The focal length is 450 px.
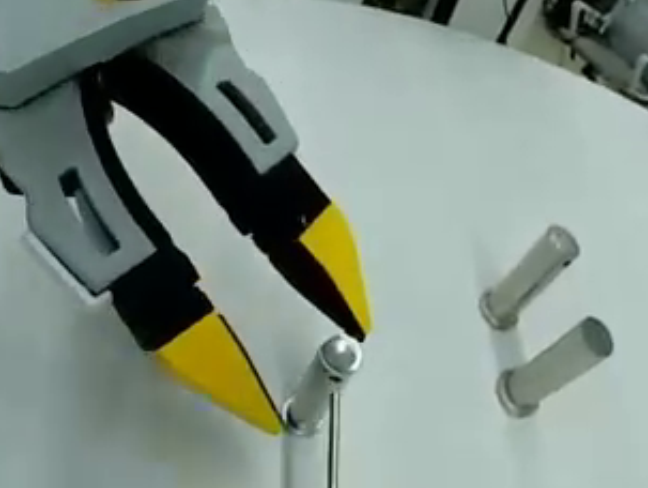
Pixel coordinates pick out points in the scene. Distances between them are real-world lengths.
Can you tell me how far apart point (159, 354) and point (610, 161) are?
0.468m

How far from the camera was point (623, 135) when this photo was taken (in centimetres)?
46.6

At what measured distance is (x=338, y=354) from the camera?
0.421ft

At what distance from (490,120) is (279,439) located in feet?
1.059

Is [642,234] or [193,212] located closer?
[193,212]

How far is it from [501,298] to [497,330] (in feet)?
0.062

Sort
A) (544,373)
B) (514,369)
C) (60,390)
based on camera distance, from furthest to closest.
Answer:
(514,369) > (544,373) > (60,390)

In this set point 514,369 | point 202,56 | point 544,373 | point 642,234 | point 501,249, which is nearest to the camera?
point 202,56

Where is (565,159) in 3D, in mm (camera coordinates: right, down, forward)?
(221, -83, 370)

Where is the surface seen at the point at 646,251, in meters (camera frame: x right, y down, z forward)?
(0.281, -0.003, 0.323)

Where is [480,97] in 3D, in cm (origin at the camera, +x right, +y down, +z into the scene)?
(14.7, -14.1, 39.6)

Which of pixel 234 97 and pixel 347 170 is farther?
pixel 347 170

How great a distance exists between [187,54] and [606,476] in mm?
272

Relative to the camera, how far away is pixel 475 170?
0.316 m

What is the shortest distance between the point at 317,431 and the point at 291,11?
1.346 ft

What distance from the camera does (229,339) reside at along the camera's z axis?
4.83 inches

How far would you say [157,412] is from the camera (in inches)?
6.42

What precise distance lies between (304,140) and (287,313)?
130mm

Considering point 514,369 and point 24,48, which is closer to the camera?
point 24,48

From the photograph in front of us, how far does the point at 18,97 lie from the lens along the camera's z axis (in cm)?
9.4

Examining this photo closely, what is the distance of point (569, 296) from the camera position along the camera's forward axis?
0.260 meters

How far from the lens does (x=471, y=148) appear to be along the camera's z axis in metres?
0.333

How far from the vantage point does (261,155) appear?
14.2cm
